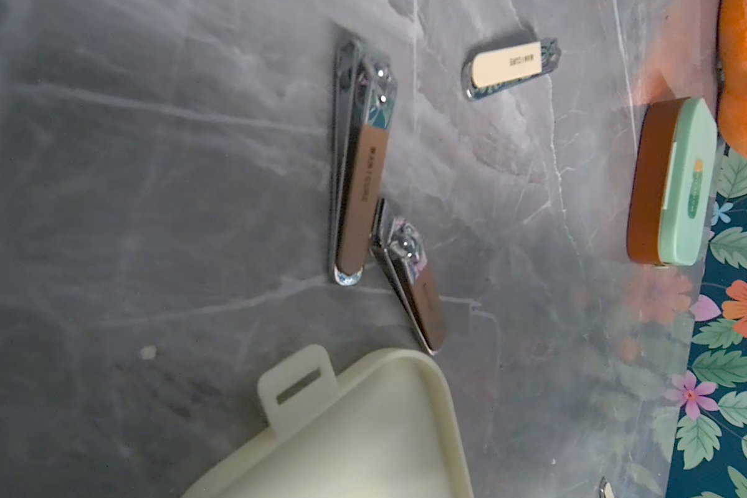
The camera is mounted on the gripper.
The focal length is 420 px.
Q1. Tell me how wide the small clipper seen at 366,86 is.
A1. The small clipper seen at 366,86: about 13 mm.

